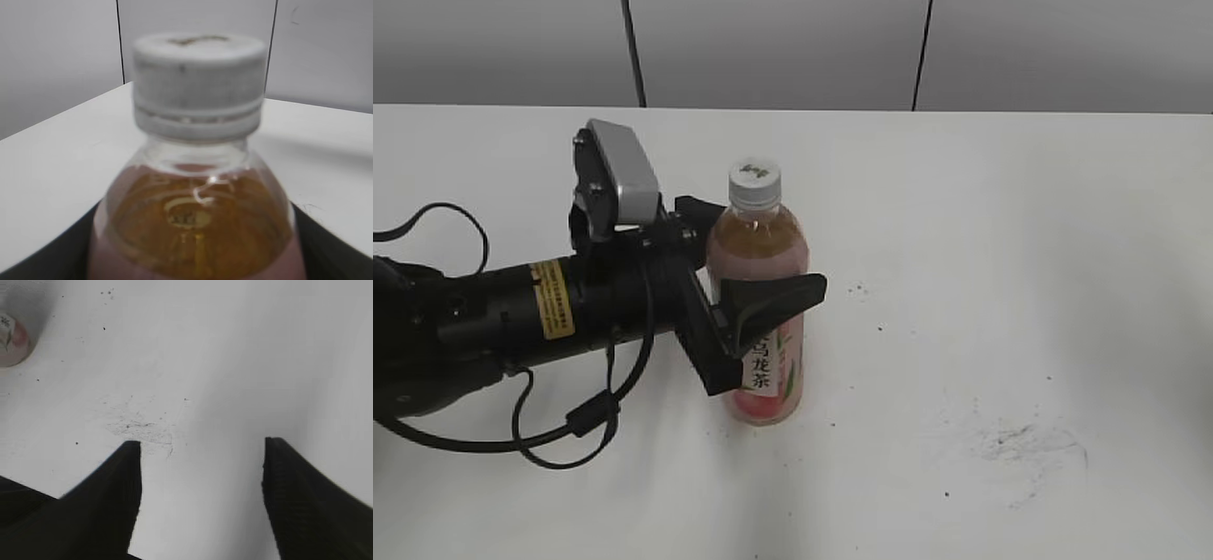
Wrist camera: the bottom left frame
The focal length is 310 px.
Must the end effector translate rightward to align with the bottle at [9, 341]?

no

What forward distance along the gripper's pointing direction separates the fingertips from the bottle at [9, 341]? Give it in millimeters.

Approximately 257 millimeters.

